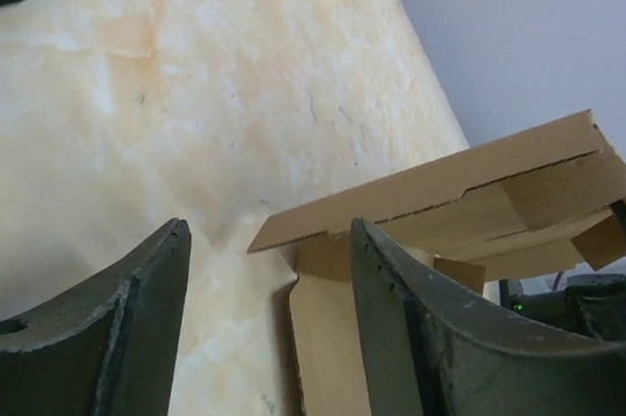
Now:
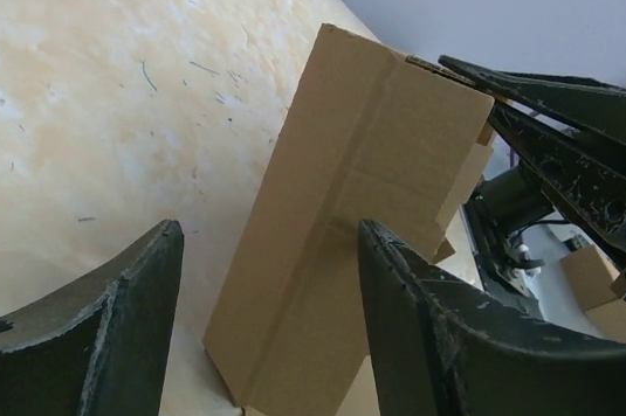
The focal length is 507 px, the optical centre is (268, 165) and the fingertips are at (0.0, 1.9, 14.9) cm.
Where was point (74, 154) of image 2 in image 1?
[264, 151]
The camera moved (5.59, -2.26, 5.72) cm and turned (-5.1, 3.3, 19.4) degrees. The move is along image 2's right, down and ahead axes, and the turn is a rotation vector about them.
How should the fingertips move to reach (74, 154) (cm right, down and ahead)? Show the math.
In image 1: (264, 151)
Lens distortion: small
Without the rotation = (264, 151) rotated by (5.1, -3.3, -19.4) degrees = (223, 113)
Disparity in x = 223 - 74 = 149 px
Pixels from centre = 223 - 268 = -45 px
Depth = (focal length · move right - pixels from centre · move ahead) / disparity = (507 · 5.59 - (-45) · 5.72) / 149 = (2834.13 - (-257.4)) / 149 = 3091.53 / 149 = 20.7 cm
Right of the camera = (x - centre x) · depth / focal length = (74 - 268) · 20.7 / 507 = -7.9 cm
Down from the camera = (y - centre y) · depth / focal length = (154 - 165) · 20.7 / 507 = -0.4 cm
Offset = (right, down, depth) - fingertips = (-7.9, -0.4, 20.7) - (0.0, 1.9, 14.9) = (-7.9, -2.3, 5.8) cm
Between the fingers? no
